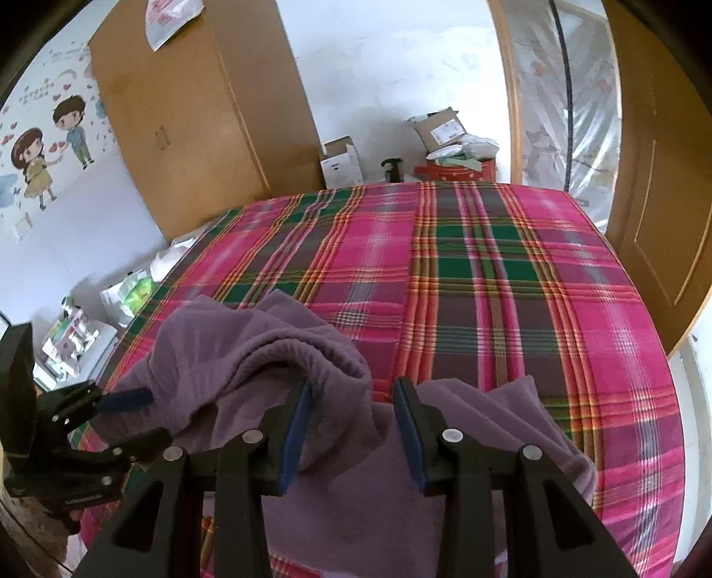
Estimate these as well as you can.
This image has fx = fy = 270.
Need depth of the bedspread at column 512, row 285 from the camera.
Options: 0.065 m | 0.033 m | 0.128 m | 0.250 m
0.250 m
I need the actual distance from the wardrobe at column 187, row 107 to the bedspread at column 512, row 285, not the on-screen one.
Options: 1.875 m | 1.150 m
1.150 m
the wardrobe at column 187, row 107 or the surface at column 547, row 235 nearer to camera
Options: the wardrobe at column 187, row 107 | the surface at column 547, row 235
the surface at column 547, row 235
